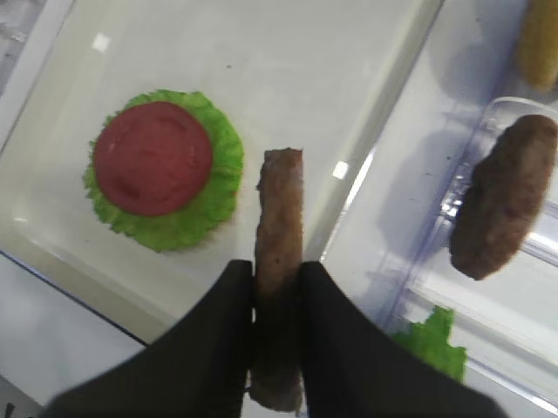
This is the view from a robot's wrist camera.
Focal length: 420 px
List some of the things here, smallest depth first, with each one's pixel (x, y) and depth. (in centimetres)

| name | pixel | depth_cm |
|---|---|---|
| yellow food item | [537, 46] | 21.6 |
| green lettuce leaf | [428, 340] | 21.8 |
| clear plastic container | [506, 321] | 27.2 |
| green lettuce leaf | [185, 227] | 29.4 |
| white tray | [322, 78] | 30.9 |
| clear plastic container | [17, 17] | 36.5 |

